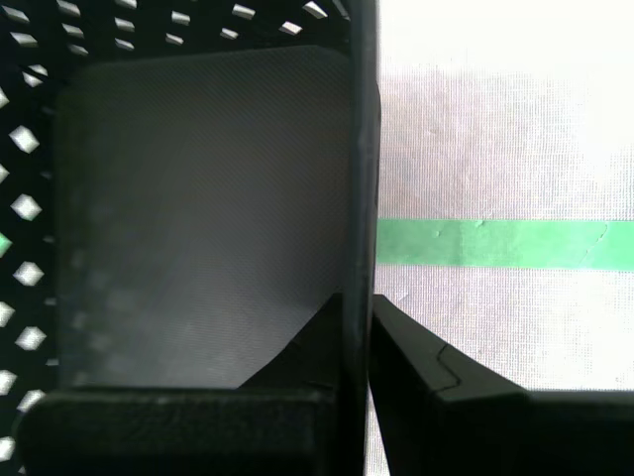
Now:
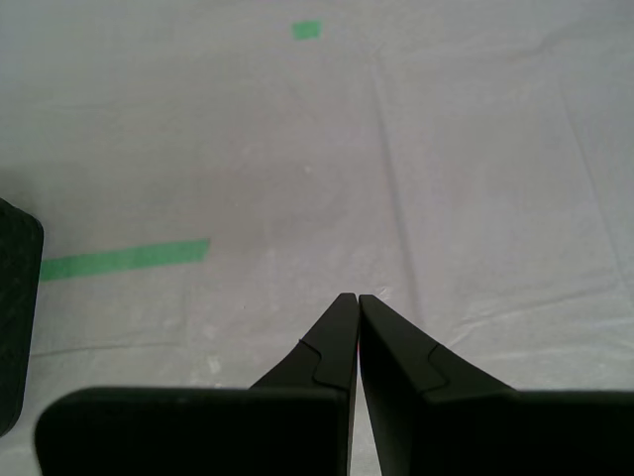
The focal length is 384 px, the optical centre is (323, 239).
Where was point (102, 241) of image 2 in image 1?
[529, 197]
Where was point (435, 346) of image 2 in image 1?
on the gripper
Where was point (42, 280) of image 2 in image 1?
[398, 260]
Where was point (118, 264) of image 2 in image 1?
[565, 253]
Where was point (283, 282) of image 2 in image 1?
out of view
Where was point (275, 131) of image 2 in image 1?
out of view
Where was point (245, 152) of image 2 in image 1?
out of view
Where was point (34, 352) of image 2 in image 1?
hidden
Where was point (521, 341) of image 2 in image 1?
out of view
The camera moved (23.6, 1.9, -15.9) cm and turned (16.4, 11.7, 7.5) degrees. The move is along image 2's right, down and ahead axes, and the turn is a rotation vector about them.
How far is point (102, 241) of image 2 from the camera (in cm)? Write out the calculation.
In image 1: (529, 197)
Lens distortion: small
Without the rotation = (529, 197) rotated by (-16.4, -11.7, -7.5) degrees = (437, 287)
Shift in x = 437 - 102 = 335 px
Pixels from centre = 437 - 323 = 114 px
Depth = (focal length × move right - pixels from centre × move ahead) / shift = (384 × 23.6 - 114 × (-15.9)) / 335 = (9062.4 - (-1812.6)) / 335 = 10875 / 335 = 32.5 cm
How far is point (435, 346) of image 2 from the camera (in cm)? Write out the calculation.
In image 1: it moves with the camera, so can't triangulate
Depth ≈ 7.3 cm
